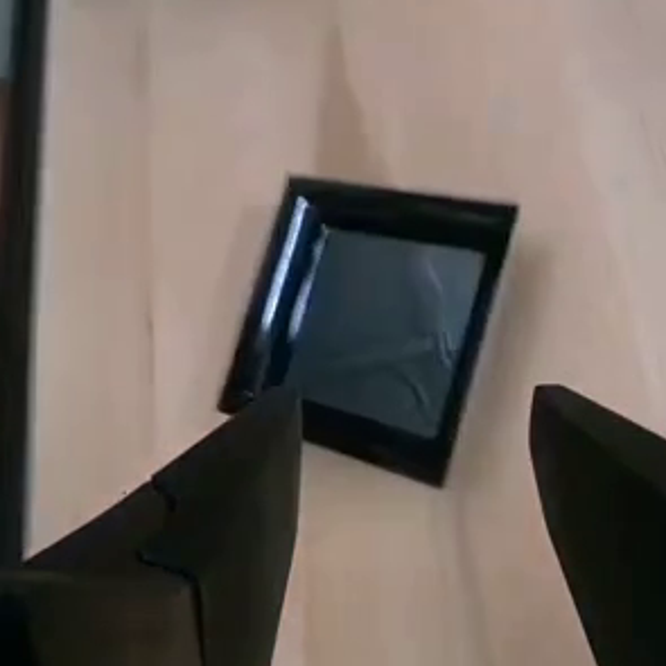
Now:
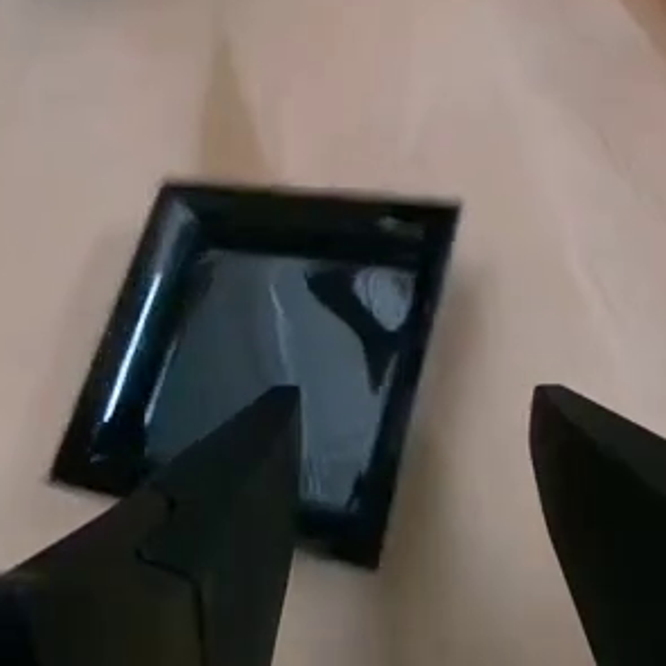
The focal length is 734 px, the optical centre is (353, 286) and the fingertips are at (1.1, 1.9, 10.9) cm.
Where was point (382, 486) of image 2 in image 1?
[452, 423]
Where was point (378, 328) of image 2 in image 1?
[455, 298]
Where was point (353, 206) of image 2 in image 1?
[435, 202]
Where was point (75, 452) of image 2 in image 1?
[235, 390]
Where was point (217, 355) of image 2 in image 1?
[335, 317]
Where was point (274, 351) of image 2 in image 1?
[376, 312]
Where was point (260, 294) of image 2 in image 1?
[367, 268]
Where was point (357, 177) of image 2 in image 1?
[445, 165]
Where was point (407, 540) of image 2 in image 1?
[470, 467]
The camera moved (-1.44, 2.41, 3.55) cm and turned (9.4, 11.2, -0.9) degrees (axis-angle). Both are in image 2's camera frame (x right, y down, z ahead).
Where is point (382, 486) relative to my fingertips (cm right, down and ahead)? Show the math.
In image 1: (452, 423)
Lens distortion: small
Without the rotation = (452, 423) rotated by (-9.4, -11.2, 0.9) degrees = (306, 552)
Shift in x = 306 - 382 = -76 px
Pixels from centre = 306 - 353 = -47 px
Depth = (focal length · move right - pixels from centre · move ahead) / shift = (734 · (-1.44) - (-47) · 3.55) / (-76) = (-1056.96 - (-166.85)) / (-76) = -890.11 / (-76) = 11.7 cm
Right of the camera = (x - centre x) · depth / focal length = (382 - 353) · 11.7 / 734 = 0.5 cm
Down from the camera = (y - centre y) · depth / focal length = (486 - 286) · 11.7 / 734 = 3.2 cm
Offset = (right, down, depth) - fingertips = (0.5, 3.2, 11.7) - (1.1, 1.9, 10.9) = (-0.6, 1.3, 0.8) cm
Between the fingers? maybe
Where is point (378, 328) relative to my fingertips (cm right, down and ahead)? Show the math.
In image 1: (455, 298)
Lens distortion: small
Without the rotation = (455, 298) rotated by (-9.4, -11.2, 0.9) degrees = (310, 420)
Shift in y = 420 - 328 = 92 px
Pixels from centre = 420 - 286 = 134 px
Depth = (focal length · move down - pixels from centre · move ahead) / shift = (734 · 2.41 - 134 · 3.55) / 92 = (1768.94 - 475.7) / 92 = 1293.24 / 92 = 14.1 cm
Right of the camera = (x - centre x) · depth / focal length = (378 - 353) · 14.1 / 734 = 0.5 cm
Down from the camera = (y - centre y) · depth / focal length = (328 - 286) · 14.1 / 734 = 0.8 cm
Offset = (right, down, depth) - fingertips = (0.5, 0.8, 14.1) - (1.1, 1.9, 10.9) = (-0.6, -1.1, 3.2) cm
Between the fingers? no
